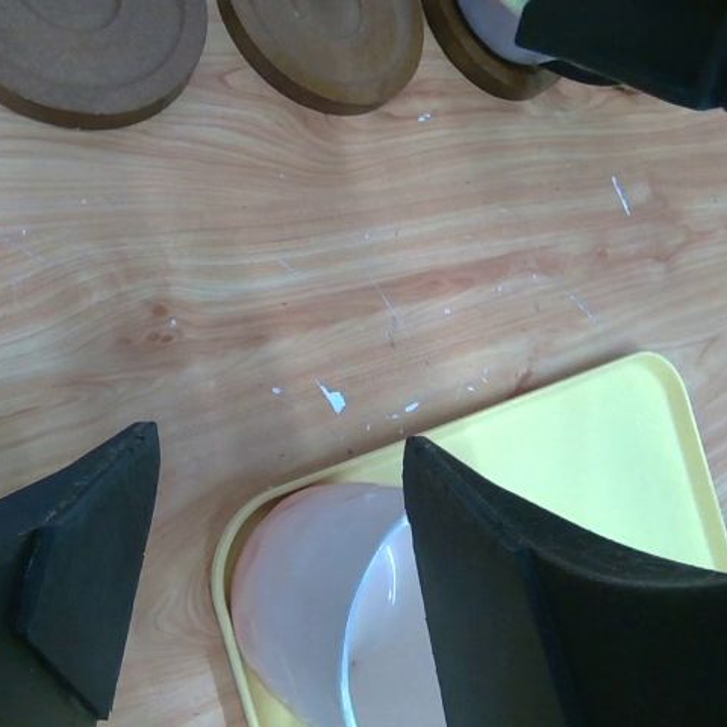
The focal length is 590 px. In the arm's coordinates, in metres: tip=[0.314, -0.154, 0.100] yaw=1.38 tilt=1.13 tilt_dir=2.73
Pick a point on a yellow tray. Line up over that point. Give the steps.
Yellow tray: pixel (600, 447)
Where the gripper would land: (184, 458)
Gap right in the picture: about 0.236 m
Gap up in the picture: about 0.017 m
Picture right, in the arm's axes = (cos(yaw), sin(yaw)) = (cos(1.38), sin(1.38)) = (0.190, 0.982)
Picture up, in the arm's axes = (-sin(yaw), cos(yaw)) = (-0.982, 0.190)
Move = gap right * picture right + gap up * picture up = 0.236 * (0.190, 0.982) + 0.017 * (-0.982, 0.190) = (0.028, 0.235) m
New position = tip + move = (0.314, -0.154) + (0.028, 0.235) = (0.342, 0.081) m
Distance to move = sqrt(0.028^2 + 0.235^2) = 0.237 m
Already lined up (within 0.02 m)? 0.237 >= 0.02, so no
